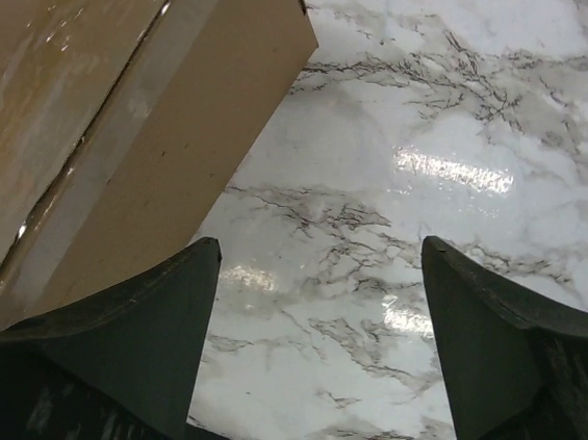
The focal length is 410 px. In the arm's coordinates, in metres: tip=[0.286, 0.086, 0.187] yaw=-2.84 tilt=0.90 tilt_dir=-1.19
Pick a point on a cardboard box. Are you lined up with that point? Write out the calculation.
Cardboard box: pixel (151, 54)
Spot straight below the gripper: (350, 223)
Offset right in the picture ≈ -0.060 m
Offset up in the picture ≈ 0.072 m
Picture right, in the arm's axes = (cos(yaw), sin(yaw)) = (cos(-2.84), sin(-2.84)) = (-0.955, -0.297)
Picture up, in the arm's axes = (-sin(yaw), cos(yaw)) = (0.297, -0.955)
Move = offset right × picture right + offset up × picture up = -0.060 × (-0.955, -0.297) + 0.072 × (0.297, -0.955) = (0.079, -0.051) m
Target = tip + move = (0.286, 0.086) + (0.079, -0.051) = (0.365, 0.035) m
Length of the move = √(0.079² + (-0.051)²) = 0.094 m
Lined up (within 0.02 m)? 0.094 ≥ 0.02, so no
